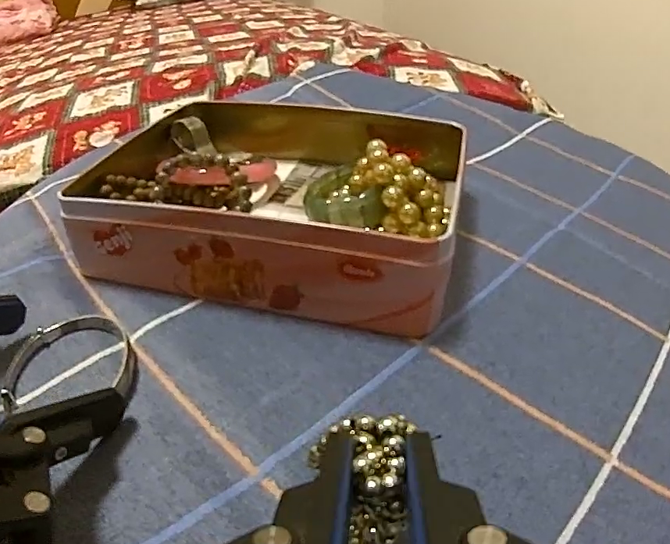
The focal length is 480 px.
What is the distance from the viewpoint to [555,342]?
202 millimetres

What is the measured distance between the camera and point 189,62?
570 millimetres

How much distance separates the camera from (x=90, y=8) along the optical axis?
1.770 m

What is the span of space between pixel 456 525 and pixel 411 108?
40.3 cm

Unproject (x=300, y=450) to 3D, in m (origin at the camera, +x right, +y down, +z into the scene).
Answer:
(-0.013, 0.062, 0.160)

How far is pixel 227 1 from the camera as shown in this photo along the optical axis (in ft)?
5.043

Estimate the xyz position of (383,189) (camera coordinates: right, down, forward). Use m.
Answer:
(0.024, -0.043, 0.246)

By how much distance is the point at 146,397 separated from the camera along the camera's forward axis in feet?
0.582

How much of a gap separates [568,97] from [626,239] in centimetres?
145.5

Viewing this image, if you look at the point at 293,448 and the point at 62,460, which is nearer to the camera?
the point at 62,460

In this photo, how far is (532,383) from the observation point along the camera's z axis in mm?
183

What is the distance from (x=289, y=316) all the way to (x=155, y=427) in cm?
7.9

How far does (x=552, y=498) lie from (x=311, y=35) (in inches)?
33.28

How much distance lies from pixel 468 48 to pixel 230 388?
6.777 feet

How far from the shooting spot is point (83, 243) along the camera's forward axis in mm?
227

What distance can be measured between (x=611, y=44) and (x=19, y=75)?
1.622m

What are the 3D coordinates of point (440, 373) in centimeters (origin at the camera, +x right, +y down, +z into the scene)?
(4.3, 4.1, 18.9)

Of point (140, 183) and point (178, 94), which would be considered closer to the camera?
point (140, 183)

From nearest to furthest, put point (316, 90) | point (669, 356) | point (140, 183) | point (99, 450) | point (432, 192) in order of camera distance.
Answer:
1. point (99, 450)
2. point (669, 356)
3. point (432, 192)
4. point (140, 183)
5. point (316, 90)

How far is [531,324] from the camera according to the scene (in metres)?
0.212

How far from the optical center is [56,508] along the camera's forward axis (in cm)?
13.2

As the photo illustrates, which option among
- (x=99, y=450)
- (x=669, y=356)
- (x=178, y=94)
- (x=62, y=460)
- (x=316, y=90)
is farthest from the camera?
(x=178, y=94)
